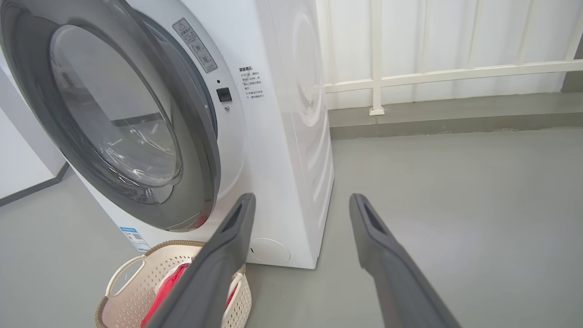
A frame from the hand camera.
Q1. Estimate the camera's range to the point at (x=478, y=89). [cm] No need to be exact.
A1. 117 centimeters.

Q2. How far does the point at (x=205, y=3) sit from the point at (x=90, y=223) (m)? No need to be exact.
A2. 1.12 meters.

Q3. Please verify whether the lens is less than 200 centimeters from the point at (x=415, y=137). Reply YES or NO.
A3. YES.

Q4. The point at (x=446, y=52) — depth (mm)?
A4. 1093 millimeters.

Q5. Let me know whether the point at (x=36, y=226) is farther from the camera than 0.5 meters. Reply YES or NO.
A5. YES.

